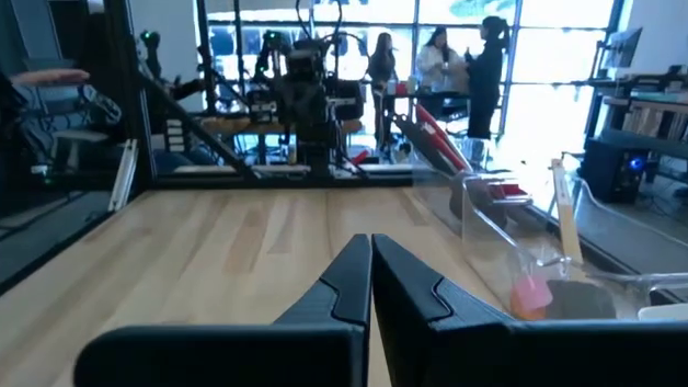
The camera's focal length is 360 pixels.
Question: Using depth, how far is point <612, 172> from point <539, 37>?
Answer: about 189.6 centimetres

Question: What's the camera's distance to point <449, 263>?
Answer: about 47.4 centimetres

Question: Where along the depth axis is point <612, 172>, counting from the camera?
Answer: about 302.4 centimetres

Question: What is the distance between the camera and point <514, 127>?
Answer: about 432.4 centimetres

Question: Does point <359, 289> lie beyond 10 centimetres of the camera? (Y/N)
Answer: N

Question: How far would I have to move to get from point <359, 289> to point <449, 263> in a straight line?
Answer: about 43.3 centimetres

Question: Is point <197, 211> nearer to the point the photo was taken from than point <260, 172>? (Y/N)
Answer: Y

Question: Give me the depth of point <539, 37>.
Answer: about 404.1 centimetres

